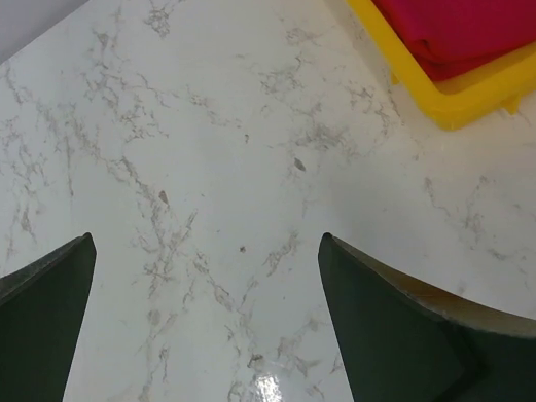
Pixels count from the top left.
- how far from the yellow tray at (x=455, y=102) are the gripper tips right now
Measure in centimetres.
- 16.8 cm.
- Tell me the along-axis distance from the gripper's tips to the red cloth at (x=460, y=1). Measure in centimetres.
- 19.8 cm.
- Compute the lateral displacement of the red cloth from the center of the fingertips. Measure in centimetres.
- Right by 17.8 cm.
